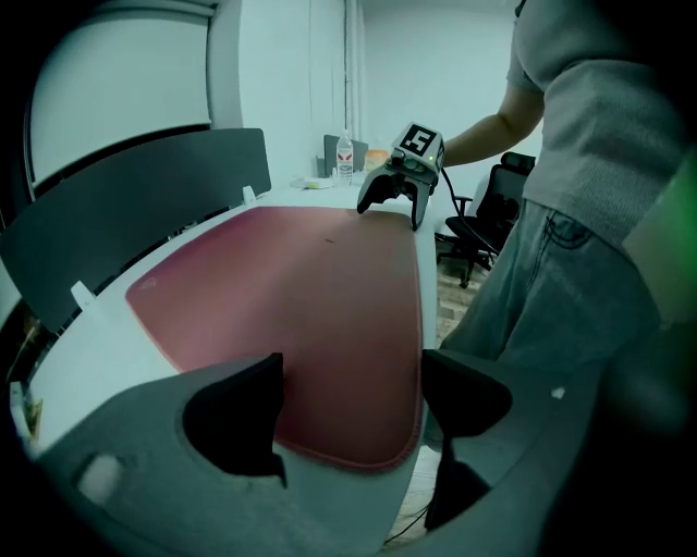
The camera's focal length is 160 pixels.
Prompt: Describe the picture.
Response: A fisheye view past a gripper's jaws shows a reddish mat on a white table, with a person in a grey top and jeans standing at the right beside a second gripper.

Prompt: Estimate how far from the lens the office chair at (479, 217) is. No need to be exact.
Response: 51 in

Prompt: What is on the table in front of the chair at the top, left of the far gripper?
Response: A clear plastic bottle

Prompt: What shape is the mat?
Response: It looks like a rectangle with rounded corners, distorted by the wide lens.

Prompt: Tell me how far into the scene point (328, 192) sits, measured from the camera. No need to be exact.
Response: 22 in

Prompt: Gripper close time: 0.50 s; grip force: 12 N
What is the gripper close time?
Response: 0.50 s

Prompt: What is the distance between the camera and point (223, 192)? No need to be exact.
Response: 15 in

